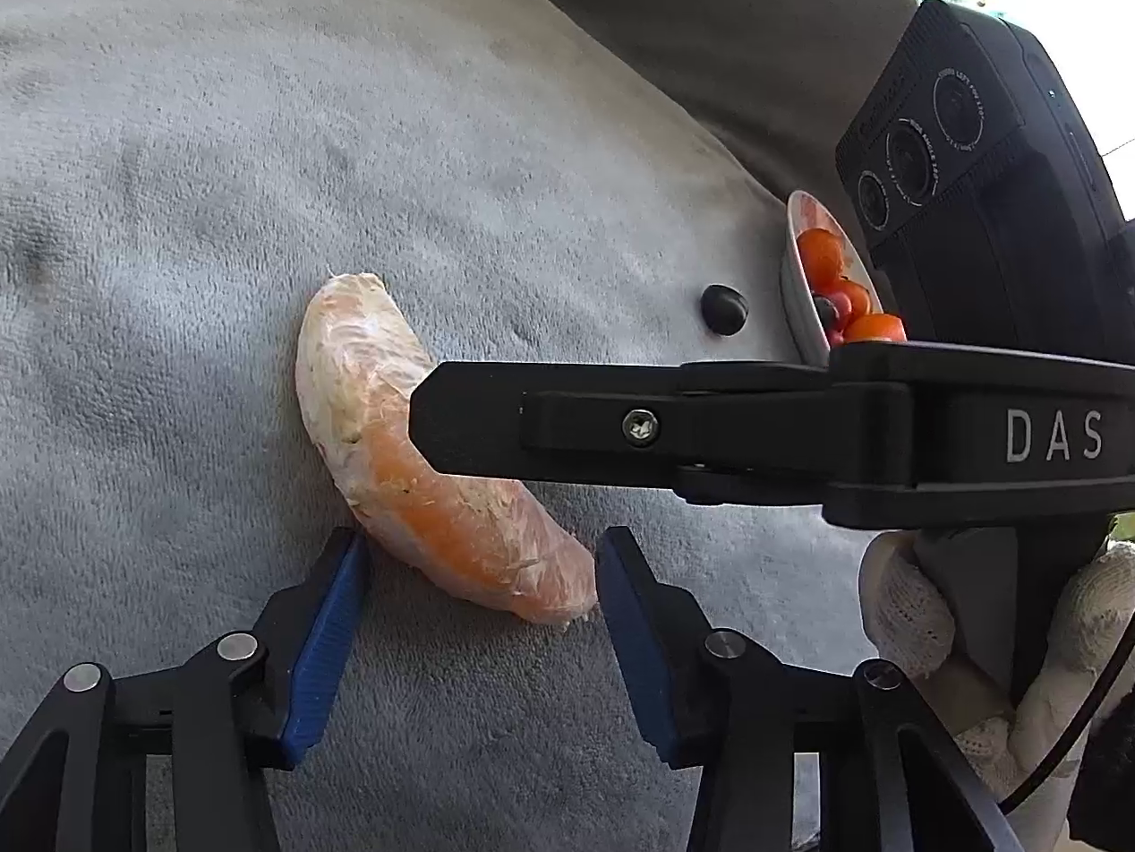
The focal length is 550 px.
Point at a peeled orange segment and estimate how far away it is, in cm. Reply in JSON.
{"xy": [483, 539], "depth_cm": 11.0}
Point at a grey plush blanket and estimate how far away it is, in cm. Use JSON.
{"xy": [75, 188], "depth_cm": 10.1}
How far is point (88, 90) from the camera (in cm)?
10.7
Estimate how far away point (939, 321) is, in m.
0.10
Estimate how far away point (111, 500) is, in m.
0.09
